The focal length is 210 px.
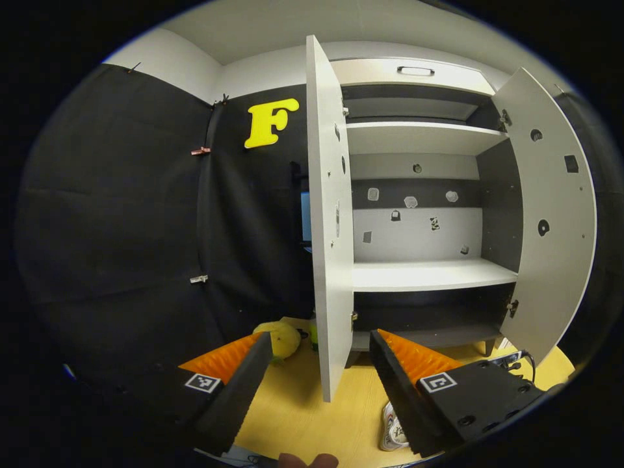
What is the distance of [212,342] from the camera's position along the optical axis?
0.860m

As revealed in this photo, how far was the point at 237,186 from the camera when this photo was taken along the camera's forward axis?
913 millimetres

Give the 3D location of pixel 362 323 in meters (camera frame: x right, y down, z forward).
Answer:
(0.157, 0.321, 0.587)

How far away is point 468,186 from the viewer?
58.9 centimetres

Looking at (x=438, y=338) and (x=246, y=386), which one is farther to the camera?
(x=438, y=338)

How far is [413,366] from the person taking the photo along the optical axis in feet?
0.272

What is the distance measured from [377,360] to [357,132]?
55.6 centimetres

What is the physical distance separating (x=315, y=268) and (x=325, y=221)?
0.199 ft

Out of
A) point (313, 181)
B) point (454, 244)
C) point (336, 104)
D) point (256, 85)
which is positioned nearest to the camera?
point (313, 181)

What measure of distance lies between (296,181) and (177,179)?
54.9 cm

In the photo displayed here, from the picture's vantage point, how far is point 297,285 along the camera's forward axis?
0.932 meters

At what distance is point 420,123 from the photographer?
40.3cm

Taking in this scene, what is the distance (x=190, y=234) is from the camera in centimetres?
84.9

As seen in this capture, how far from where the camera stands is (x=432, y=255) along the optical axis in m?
0.663

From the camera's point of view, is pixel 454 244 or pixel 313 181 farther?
pixel 454 244

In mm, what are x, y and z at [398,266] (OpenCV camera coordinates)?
(276, 119, 615)

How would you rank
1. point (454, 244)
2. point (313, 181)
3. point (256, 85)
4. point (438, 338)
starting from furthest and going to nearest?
point (256, 85)
point (454, 244)
point (438, 338)
point (313, 181)

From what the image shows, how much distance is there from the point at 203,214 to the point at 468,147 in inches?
44.53

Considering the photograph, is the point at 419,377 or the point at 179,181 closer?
the point at 419,377

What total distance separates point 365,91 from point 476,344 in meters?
1.004

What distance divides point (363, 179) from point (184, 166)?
80.2 cm

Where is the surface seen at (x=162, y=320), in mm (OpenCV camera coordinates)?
(-627, 401, 631)

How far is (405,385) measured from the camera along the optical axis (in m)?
0.066
